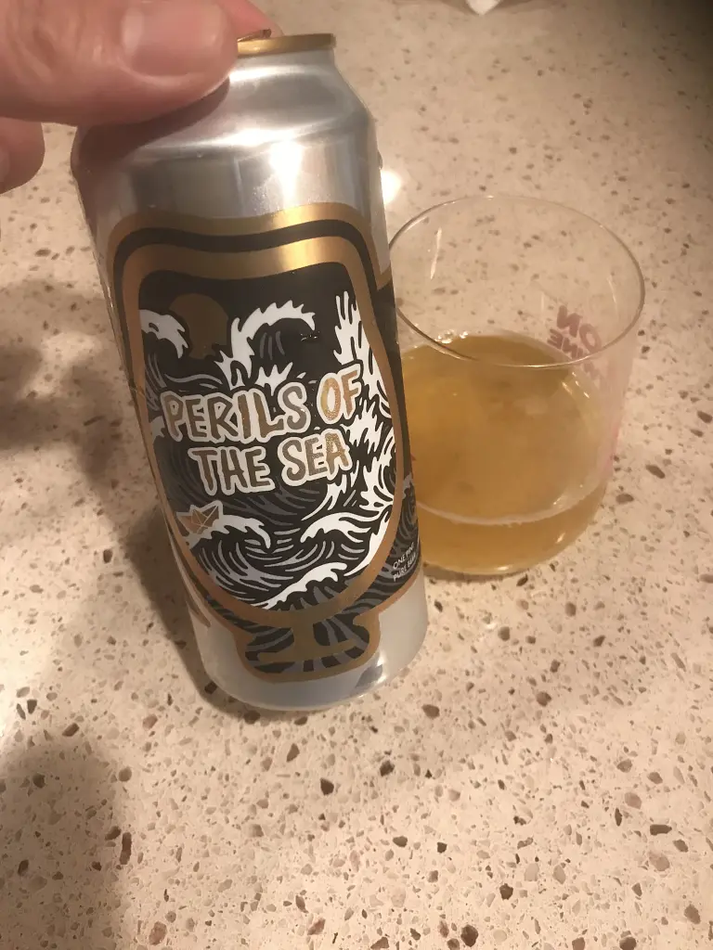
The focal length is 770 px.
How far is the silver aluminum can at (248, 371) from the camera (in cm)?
19.5
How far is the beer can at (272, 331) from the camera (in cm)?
19.5
